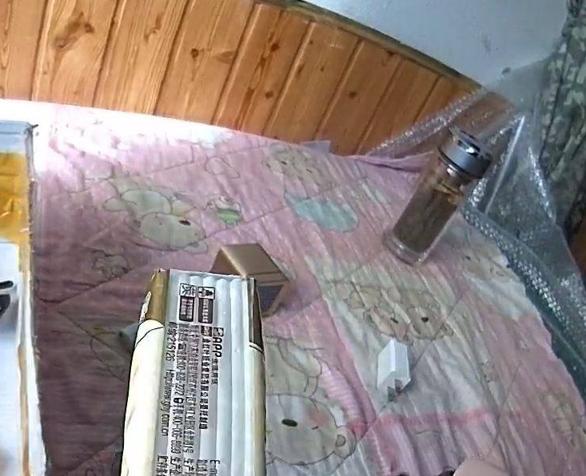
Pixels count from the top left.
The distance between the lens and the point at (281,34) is 0.693 meters.
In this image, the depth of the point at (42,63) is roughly 0.579 meters.
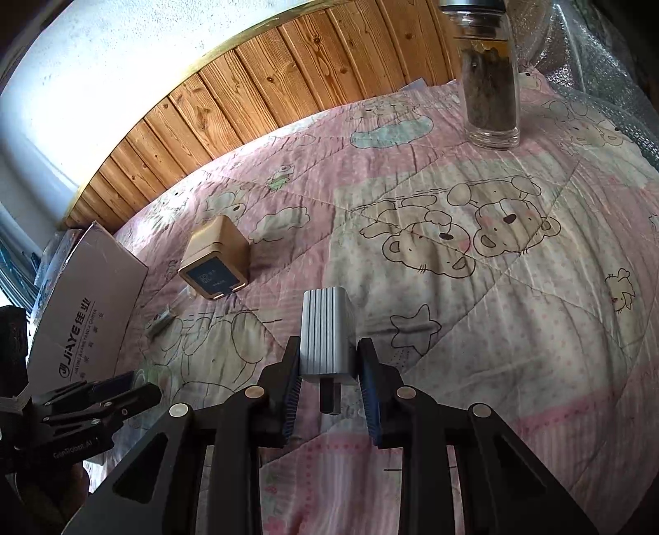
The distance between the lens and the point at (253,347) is 0.166 meters.
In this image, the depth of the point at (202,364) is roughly 0.175 meters.
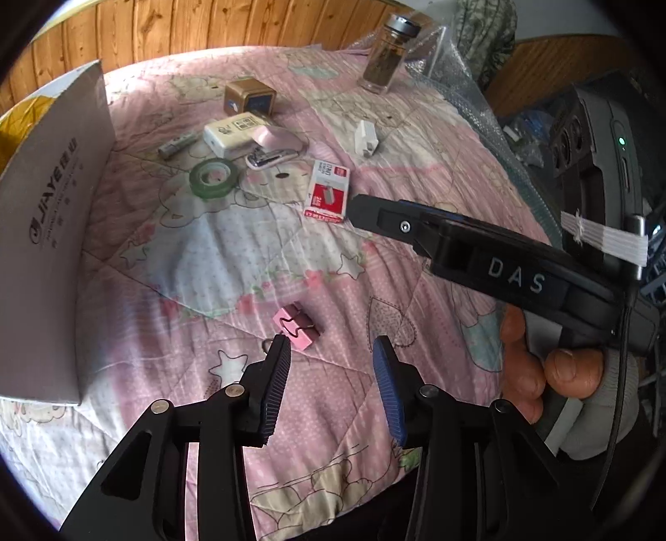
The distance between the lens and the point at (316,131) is 0.292 meters.
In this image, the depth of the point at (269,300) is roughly 0.185 meters.
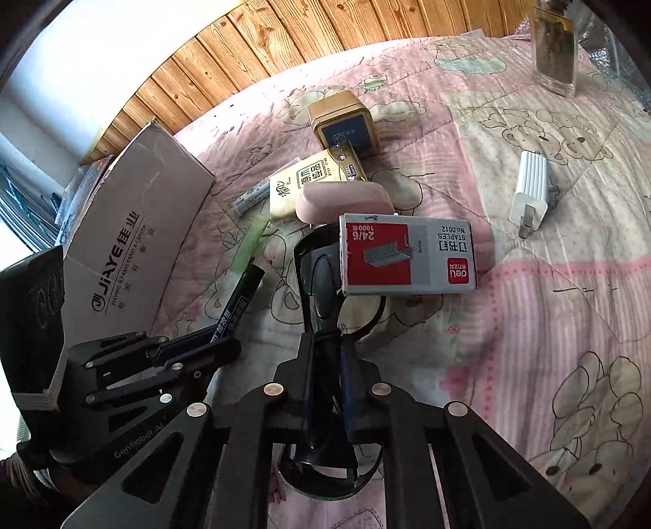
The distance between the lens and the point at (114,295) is 0.179 meters.
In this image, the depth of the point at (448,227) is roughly 0.112 meters.
